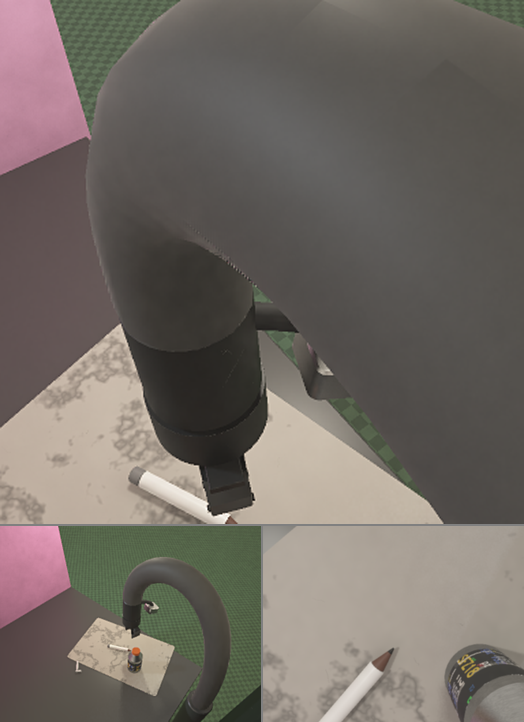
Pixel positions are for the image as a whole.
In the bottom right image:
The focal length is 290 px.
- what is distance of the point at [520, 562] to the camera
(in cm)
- Its depth is about 22 cm.
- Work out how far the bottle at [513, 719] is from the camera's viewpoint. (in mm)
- Depth: 135 mm.
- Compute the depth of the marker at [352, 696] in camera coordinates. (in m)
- Looks like 0.22 m.
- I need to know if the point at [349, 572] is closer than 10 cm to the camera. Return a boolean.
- false
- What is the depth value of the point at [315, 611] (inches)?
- The point at [315, 611] sits about 9 in away.
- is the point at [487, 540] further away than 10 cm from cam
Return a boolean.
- true
